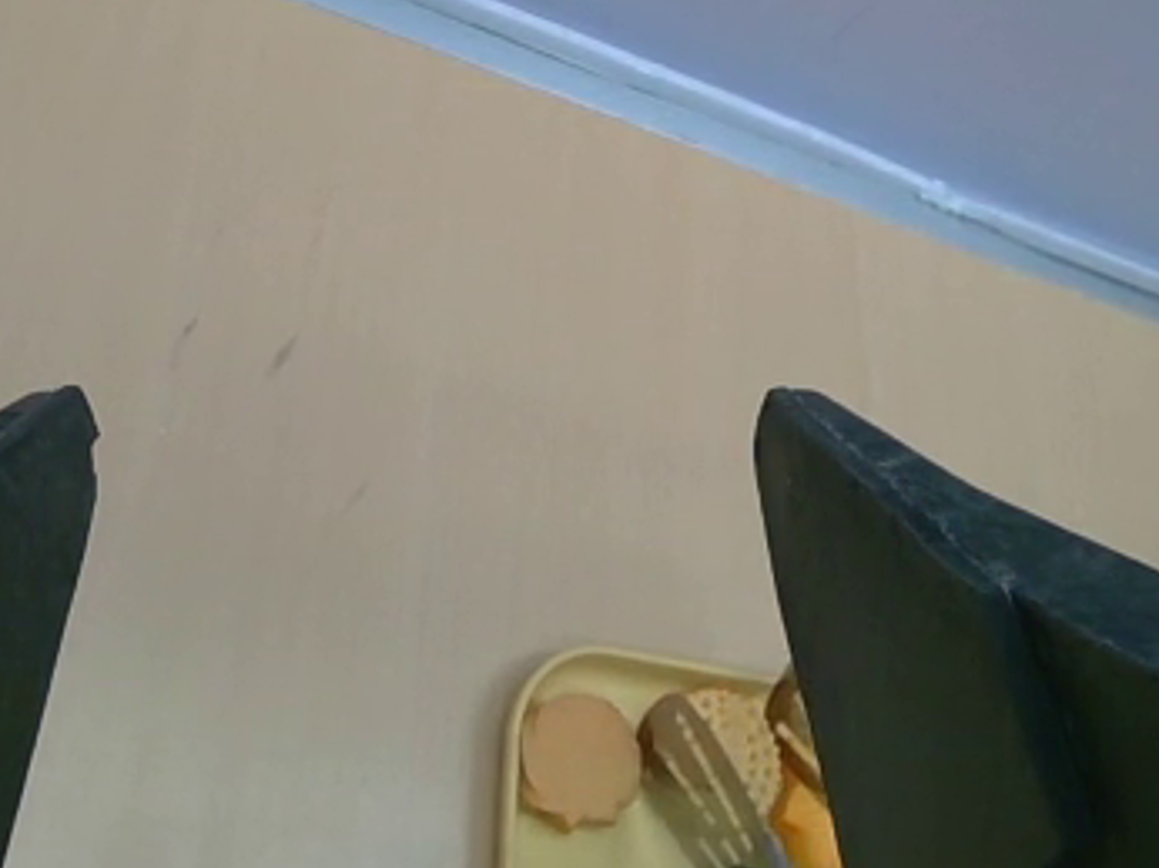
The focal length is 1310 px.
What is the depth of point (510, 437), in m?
0.47
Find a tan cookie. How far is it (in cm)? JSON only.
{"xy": [574, 759], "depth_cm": 41.8}
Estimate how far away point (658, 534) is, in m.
0.48
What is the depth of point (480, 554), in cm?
44.8
